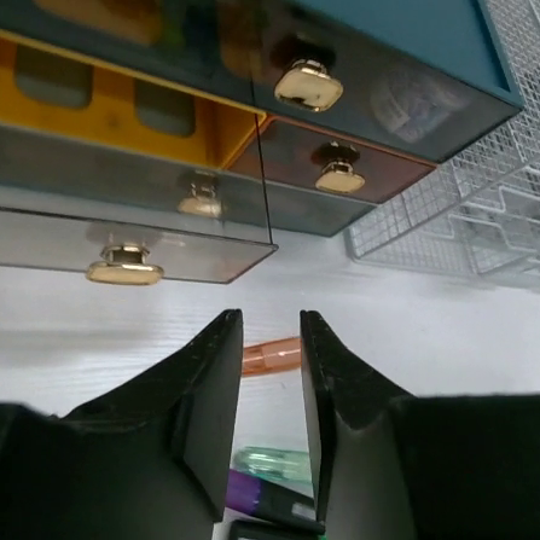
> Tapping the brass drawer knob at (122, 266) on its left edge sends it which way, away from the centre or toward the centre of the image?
toward the centre
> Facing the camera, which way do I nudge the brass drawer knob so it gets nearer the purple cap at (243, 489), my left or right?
left
